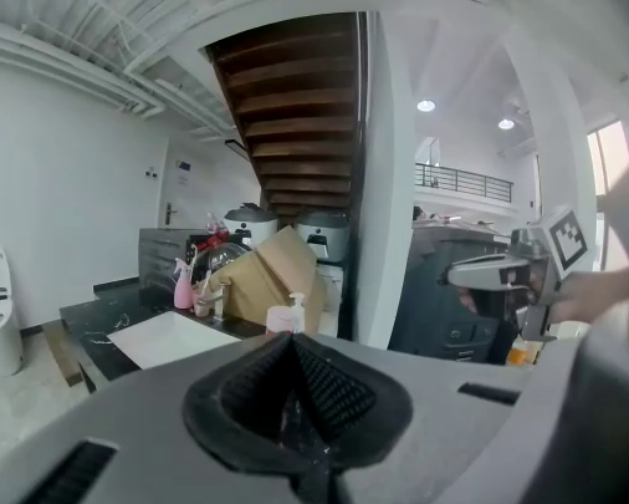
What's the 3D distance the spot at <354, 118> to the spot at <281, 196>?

approximately 1.59m

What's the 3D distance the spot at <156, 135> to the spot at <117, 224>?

approximately 1.32m

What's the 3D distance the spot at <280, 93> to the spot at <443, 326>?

approximately 2.19m

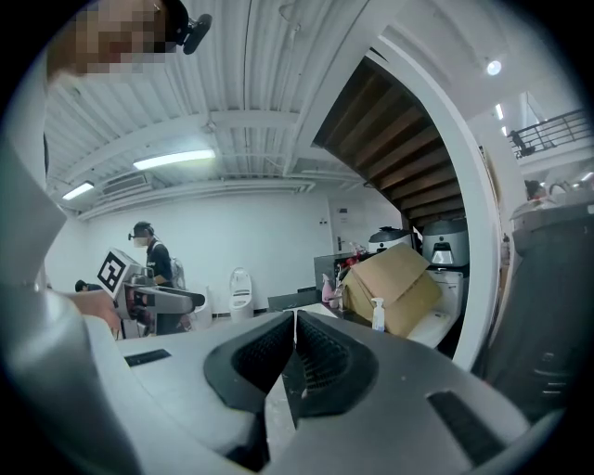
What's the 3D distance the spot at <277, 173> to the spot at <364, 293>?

approximately 2.77m

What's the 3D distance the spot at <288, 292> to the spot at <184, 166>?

approximately 3.12m

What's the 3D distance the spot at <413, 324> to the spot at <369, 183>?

approximately 2.04m

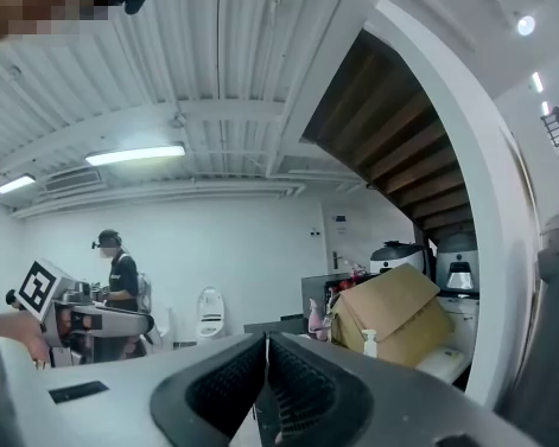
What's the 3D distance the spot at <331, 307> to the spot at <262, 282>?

approximately 1.75m

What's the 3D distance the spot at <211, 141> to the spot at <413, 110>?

approximately 2.21m

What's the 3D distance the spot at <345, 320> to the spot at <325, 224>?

approximately 2.69m

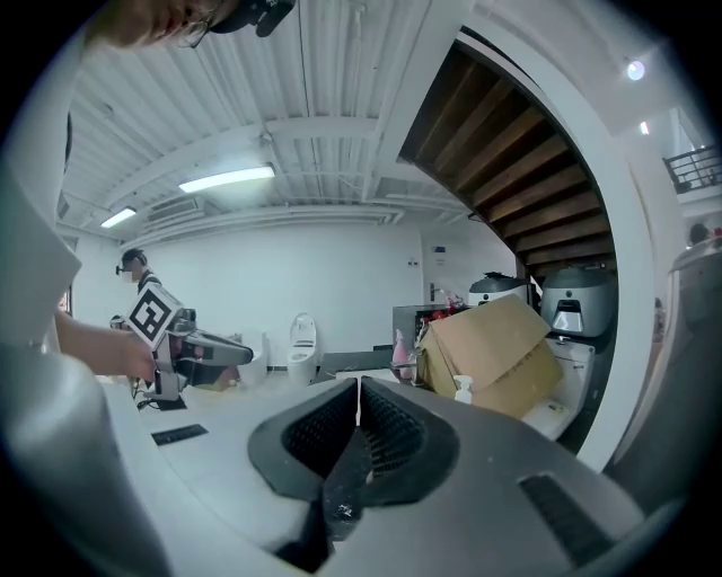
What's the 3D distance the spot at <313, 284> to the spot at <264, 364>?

approximately 1.48m

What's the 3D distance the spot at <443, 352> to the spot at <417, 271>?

approximately 2.58m

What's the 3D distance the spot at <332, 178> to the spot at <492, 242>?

approximately 3.56m

